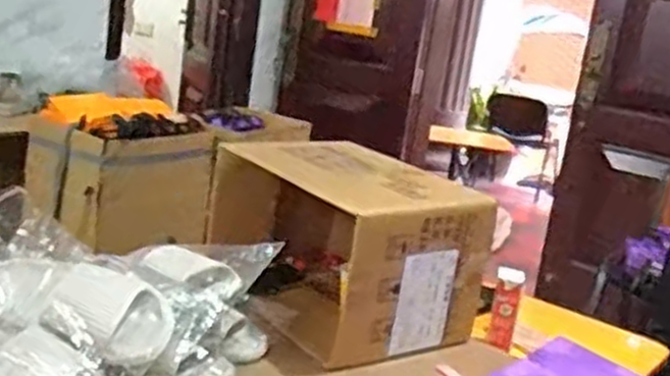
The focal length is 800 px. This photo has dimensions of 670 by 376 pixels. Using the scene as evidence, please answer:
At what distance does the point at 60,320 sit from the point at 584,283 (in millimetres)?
2263

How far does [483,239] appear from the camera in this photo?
1.188 m

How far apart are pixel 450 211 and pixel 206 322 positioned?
1.252 ft

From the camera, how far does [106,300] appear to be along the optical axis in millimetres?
941

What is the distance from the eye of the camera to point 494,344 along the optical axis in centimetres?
123.8

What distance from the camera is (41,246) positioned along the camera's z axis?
1.051 metres

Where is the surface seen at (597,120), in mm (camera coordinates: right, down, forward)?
(920, -237, 2829)

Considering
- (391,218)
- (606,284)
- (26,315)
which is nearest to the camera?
(26,315)

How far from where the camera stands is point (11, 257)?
1030mm

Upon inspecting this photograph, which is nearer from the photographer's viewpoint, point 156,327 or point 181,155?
point 156,327

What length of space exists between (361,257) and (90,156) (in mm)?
1222

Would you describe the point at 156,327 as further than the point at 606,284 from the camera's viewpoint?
No

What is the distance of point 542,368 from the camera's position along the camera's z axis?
1099 mm

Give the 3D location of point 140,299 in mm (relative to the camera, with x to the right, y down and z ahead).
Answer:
(-238, 136, 965)

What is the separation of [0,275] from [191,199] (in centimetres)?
105.7

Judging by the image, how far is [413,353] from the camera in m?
1.156

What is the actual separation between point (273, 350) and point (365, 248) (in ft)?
0.678

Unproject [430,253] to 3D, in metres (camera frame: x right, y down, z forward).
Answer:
(0.135, 0.092, 1.130)

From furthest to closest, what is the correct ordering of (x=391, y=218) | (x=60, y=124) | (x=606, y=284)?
(x=606, y=284) > (x=60, y=124) > (x=391, y=218)

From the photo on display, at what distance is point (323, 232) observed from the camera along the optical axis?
1.323m

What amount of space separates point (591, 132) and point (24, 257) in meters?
2.250

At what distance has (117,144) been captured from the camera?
2120mm

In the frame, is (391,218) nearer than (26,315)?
No
